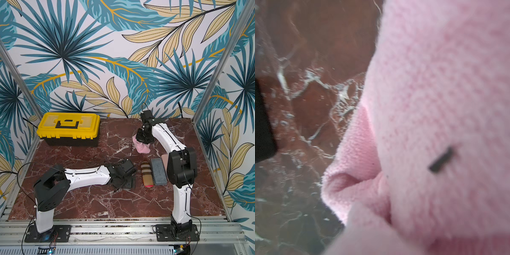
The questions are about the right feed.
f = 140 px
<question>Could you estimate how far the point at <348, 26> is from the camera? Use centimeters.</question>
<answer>20.7</answer>
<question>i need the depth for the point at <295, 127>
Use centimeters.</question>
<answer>28.7</answer>
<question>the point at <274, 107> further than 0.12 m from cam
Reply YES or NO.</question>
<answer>YES</answer>
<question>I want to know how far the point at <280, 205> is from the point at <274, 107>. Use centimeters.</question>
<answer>19.8</answer>
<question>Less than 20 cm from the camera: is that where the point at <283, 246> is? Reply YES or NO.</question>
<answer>NO</answer>
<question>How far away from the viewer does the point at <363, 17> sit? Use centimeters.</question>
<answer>19.5</answer>
